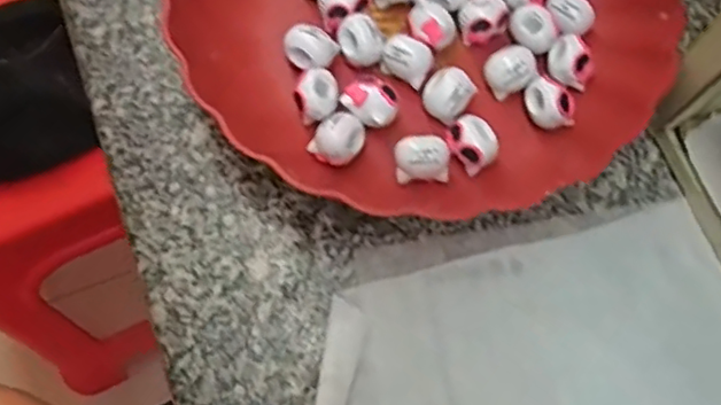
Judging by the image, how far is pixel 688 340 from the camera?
0.30 m

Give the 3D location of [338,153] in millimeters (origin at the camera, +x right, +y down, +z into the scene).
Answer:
(-11, -23, 315)

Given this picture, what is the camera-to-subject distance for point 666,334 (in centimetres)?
29.8

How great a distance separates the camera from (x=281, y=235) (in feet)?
1.05

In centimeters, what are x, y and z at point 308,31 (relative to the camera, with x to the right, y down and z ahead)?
(-2.6, -8.4, 32.9)

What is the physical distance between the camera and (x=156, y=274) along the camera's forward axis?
0.31 m

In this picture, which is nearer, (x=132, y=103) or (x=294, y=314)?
(x=294, y=314)

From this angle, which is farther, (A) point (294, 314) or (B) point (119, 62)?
(B) point (119, 62)

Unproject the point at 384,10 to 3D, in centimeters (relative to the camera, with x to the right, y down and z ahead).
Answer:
(1.3, -10.3, 35.8)

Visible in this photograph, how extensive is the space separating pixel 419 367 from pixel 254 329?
0.251 feet

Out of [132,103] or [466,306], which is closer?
[466,306]

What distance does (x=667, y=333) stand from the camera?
29.8 centimetres

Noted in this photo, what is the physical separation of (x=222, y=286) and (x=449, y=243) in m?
0.11

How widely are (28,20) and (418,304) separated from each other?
1.430ft

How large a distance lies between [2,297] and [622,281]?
573mm

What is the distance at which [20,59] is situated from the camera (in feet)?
1.89

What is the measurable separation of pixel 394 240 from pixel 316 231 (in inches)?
1.48

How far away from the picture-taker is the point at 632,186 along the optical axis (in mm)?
333

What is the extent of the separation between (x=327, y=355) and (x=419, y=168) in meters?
0.10

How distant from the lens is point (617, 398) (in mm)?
291

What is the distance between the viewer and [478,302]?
306 millimetres
